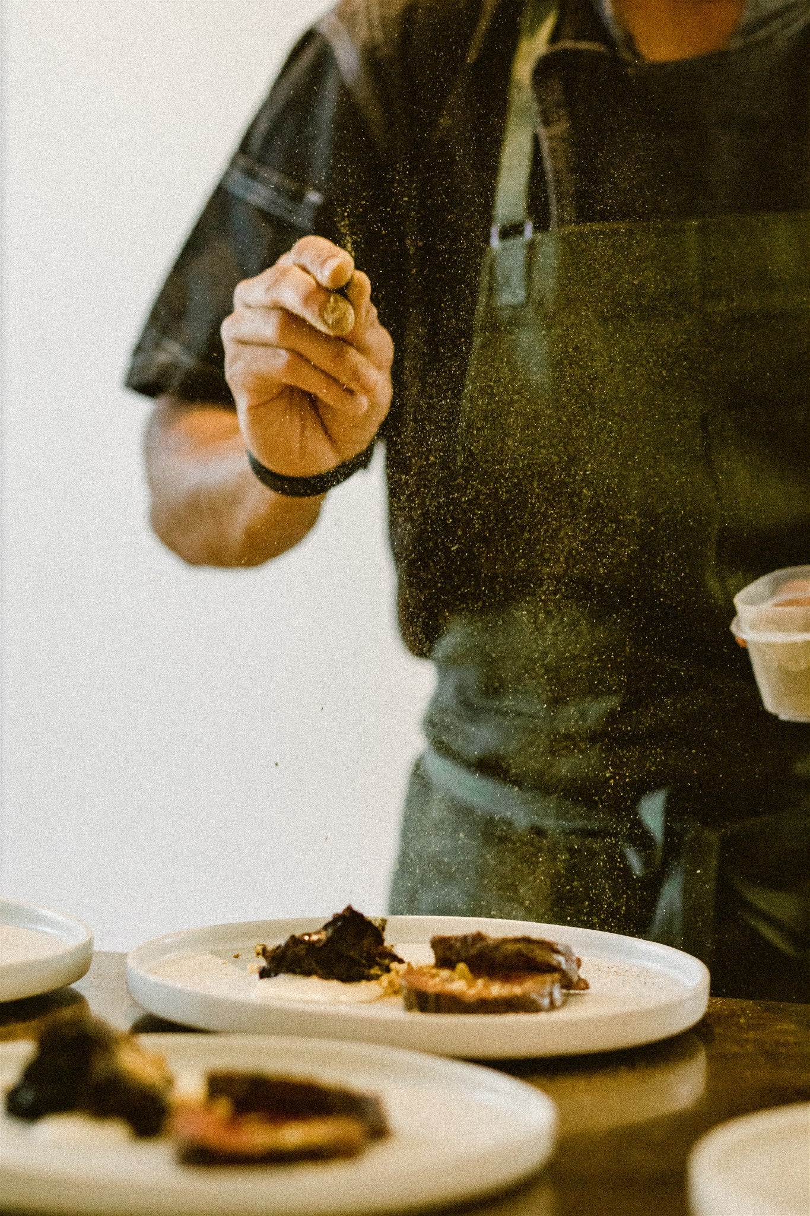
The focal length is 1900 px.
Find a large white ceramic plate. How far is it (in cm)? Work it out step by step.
Pixel: (573, 1028)
Opposite edges: (126, 974), (704, 1003)
Span in pixels = sqrt((704 - 126)^2 + (1003 - 974)^2) = 579 px
True span: about 26.1 cm
Depth = focal length * true span / span in pixels = 1900 * 26.1 / 579 = 85.6 cm
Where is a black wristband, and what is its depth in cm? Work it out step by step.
Pixel: (311, 482)
Opposite edges: (263, 484), (367, 466)
Span in pixels = sqrt((367 - 263)^2 + (484 - 466)^2) = 106 px
True span: about 7.4 cm
Depth = focal length * true span / span in pixels = 1900 * 7.4 / 106 = 132.6 cm
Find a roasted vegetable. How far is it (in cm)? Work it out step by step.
Pixel: (333, 951)
Opposite edges: (265, 959), (384, 944)
Span in pixels = sqrt((384 - 265)^2 + (959 - 944)^2) = 120 px
True span: about 5.9 cm
Depth = focal length * true span / span in pixels = 1900 * 5.9 / 120 = 93.4 cm
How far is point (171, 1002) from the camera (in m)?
0.848
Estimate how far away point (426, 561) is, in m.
1.297
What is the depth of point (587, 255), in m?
1.266
